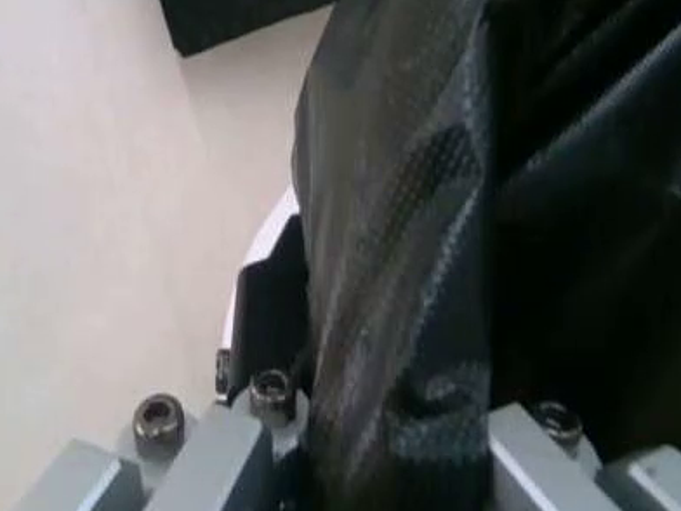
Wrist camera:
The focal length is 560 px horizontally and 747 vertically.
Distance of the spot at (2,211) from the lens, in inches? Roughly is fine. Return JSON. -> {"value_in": 14}
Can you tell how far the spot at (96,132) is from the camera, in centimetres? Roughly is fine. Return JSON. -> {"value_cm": 37}
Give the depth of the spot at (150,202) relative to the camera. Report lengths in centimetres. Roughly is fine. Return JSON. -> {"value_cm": 40}
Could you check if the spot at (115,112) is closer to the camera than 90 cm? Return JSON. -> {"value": true}
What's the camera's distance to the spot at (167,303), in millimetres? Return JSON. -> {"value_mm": 437}
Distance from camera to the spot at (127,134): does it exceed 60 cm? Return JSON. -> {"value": false}
